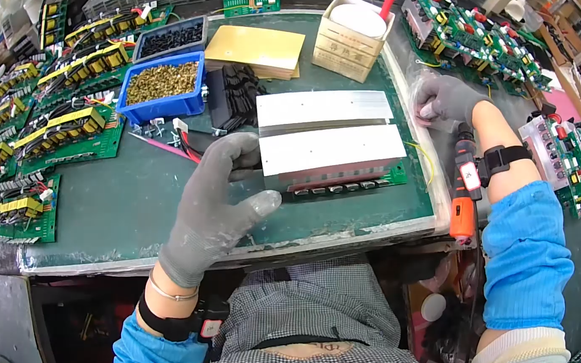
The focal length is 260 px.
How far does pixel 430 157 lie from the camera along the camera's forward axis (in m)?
0.391

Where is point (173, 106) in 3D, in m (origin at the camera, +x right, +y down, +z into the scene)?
(-0.197, -0.127, 0.388)

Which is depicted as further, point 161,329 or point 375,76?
point 375,76

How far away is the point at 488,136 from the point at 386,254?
1.977 ft

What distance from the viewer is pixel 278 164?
27.8 centimetres

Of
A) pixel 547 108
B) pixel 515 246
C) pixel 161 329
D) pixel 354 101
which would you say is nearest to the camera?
pixel 515 246

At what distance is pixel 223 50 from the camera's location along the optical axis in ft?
1.320

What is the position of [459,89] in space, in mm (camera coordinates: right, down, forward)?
(247, -146, 309)

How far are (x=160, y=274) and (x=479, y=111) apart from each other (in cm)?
44.2

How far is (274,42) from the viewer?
1.356 feet

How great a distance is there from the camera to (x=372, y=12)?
1.211ft

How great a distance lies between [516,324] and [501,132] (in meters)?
0.238

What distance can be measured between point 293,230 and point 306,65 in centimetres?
30.4

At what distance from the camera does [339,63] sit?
41.7 cm

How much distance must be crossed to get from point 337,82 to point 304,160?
0.228 m

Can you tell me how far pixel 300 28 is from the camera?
0.471 metres

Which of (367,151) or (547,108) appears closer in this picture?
(367,151)

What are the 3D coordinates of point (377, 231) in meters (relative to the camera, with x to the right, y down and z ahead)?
(0.122, 0.070, 0.345)

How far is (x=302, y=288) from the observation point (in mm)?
457

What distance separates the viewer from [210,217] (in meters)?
0.228

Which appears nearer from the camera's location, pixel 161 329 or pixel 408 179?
pixel 161 329

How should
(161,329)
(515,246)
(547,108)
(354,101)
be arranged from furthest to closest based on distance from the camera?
(547,108), (354,101), (161,329), (515,246)

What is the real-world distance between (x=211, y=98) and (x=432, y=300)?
0.820 meters
